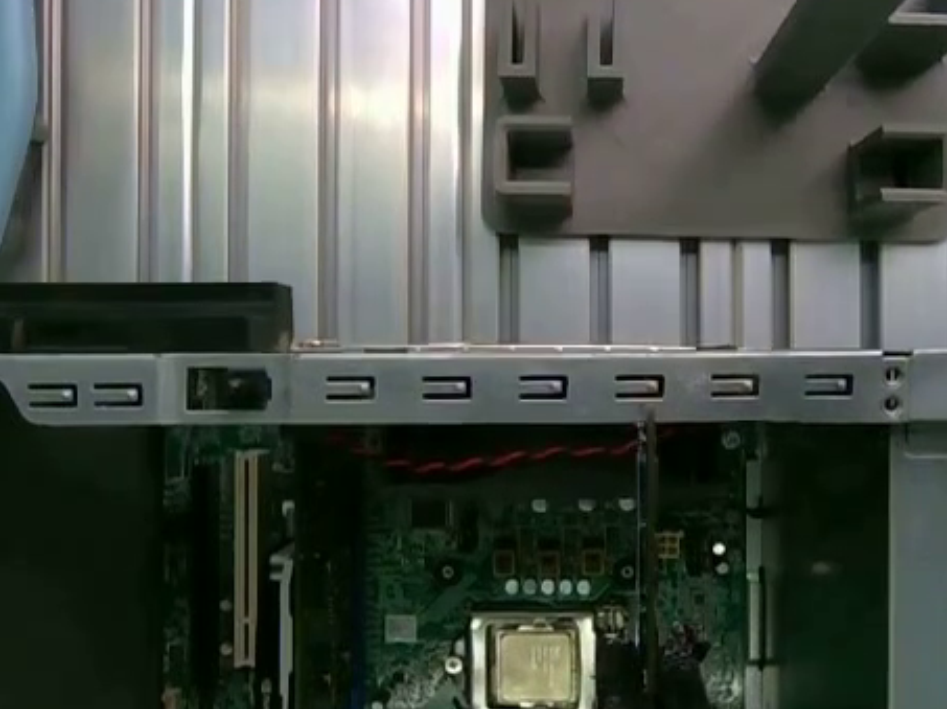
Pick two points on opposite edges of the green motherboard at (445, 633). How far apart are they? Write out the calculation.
True size ≈ 24.3 cm
Edges: (164, 633), (747, 633)
Size in pixels = 747 - 164 = 583 px
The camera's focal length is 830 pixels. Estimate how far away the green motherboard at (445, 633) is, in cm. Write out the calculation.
Distance = focal length * true size / size in pixels = 830 * 24.3 / 583 = 34.6 cm
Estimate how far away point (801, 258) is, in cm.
36.2
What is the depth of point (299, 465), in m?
0.28
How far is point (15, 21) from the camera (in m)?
0.32
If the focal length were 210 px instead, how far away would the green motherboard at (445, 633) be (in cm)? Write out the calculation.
Distance = focal length * true size / size in pixels = 210 * 24.3 / 583 = 8.8 cm
